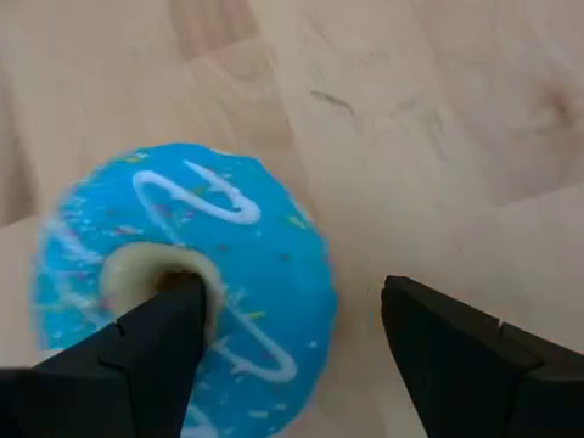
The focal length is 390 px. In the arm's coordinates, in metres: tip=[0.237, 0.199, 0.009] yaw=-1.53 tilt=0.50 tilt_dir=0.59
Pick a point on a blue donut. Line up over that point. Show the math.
Blue donut: pixel (270, 274)
Going straight down, the gripper lands at: (292, 287)
Offset right in the image ~ -0.003 m
Offset up in the image ~ 0.005 m
Image right, in the arm's axes = (cos(yaw), sin(yaw)) = (cos(-1.53), sin(-1.53)) = (0.041, -0.999)
Image up, in the arm's axes = (-sin(yaw), cos(yaw)) = (0.999, 0.041)
Move = offset right * image right + offset up * image up = -0.003 * (0.041, -0.999) + 0.005 * (0.999, 0.041) = (0.005, 0.003) m
New position = tip + move = (0.237, 0.199) + (0.005, 0.003) = (0.242, 0.202) m
Length of the move = sqrt(0.005**2 + 0.003**2) = 0.006 m
Lined up before moving (within 0.02 m)? 0.006 < 0.02, so yes
